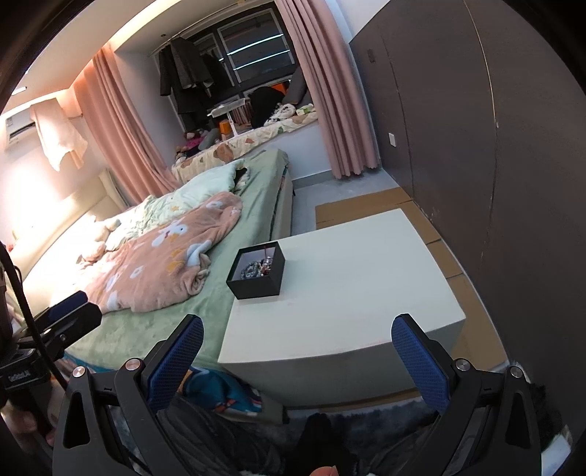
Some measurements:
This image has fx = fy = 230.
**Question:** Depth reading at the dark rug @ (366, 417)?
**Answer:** 52.5 centimeters

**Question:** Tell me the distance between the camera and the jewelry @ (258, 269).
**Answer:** 50.1 centimeters

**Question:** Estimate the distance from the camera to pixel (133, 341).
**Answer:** 48.3 centimeters

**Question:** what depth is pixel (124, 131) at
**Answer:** 146.9 centimeters

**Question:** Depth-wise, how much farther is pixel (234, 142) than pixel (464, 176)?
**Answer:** 111.1 centimeters

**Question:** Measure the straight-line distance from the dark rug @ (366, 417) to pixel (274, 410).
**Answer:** 28.4 centimeters

